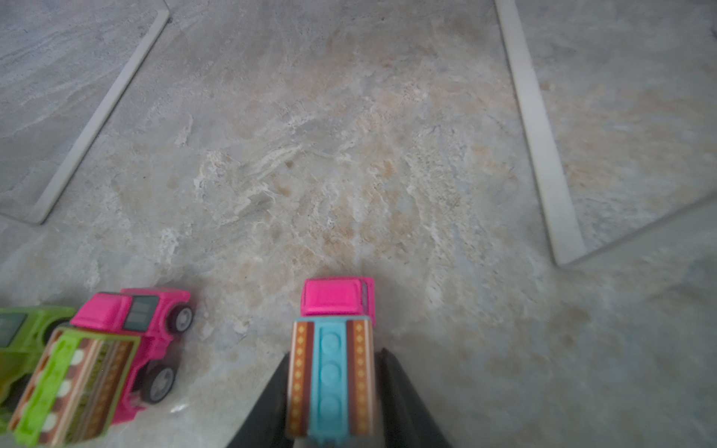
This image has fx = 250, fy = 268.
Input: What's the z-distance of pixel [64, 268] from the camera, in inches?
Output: Pixel [64, 268] sits about 5.4 inches away.
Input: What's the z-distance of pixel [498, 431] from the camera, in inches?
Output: Pixel [498, 431] sits about 3.4 inches away.
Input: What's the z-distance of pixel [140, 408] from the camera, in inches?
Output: Pixel [140, 408] sits about 3.7 inches away.
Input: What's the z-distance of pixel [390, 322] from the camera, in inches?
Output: Pixel [390, 322] sits about 4.2 inches away.
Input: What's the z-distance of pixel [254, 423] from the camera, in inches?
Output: Pixel [254, 423] sits about 2.4 inches away.
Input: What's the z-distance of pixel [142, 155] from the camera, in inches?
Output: Pixel [142, 155] sits about 6.4 inches away.
